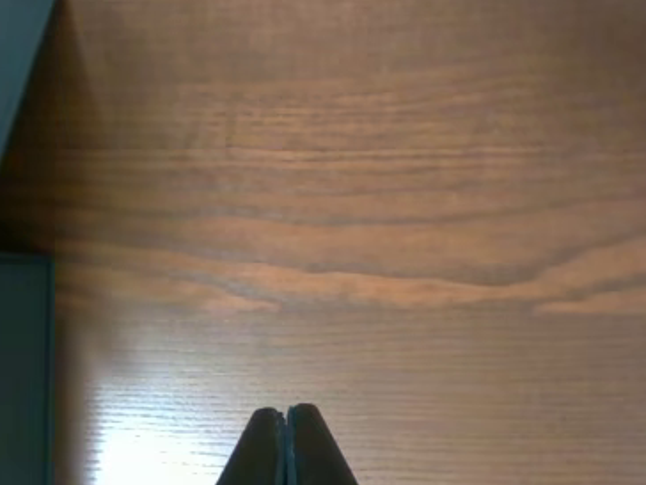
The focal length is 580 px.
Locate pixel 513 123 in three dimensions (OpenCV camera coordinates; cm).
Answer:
(10.4, -6.5, 32.4)

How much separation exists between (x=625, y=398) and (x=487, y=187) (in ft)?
0.44

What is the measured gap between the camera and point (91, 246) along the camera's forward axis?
324 mm

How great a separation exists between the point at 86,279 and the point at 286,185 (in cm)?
12.8

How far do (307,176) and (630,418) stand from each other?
0.22 meters

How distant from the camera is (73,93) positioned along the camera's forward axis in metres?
0.33

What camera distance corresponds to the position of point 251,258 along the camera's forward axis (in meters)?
0.32

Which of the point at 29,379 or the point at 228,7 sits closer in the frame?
the point at 29,379

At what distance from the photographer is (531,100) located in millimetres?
325

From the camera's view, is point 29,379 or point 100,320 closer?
point 29,379

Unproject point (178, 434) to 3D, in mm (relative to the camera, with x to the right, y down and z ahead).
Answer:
(-82, 108, 320)

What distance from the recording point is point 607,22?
1.069 ft

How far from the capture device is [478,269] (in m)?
0.32

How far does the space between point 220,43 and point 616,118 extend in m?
0.22

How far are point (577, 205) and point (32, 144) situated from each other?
311 millimetres

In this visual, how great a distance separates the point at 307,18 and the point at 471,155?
0.394ft

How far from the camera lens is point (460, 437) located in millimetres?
318

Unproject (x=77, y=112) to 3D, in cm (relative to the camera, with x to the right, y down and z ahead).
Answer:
(-14.5, -7.6, 32.7)

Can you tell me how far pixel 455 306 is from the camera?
1.054 ft

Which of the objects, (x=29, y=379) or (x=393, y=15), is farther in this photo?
(x=393, y=15)

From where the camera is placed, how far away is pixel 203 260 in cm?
32.3
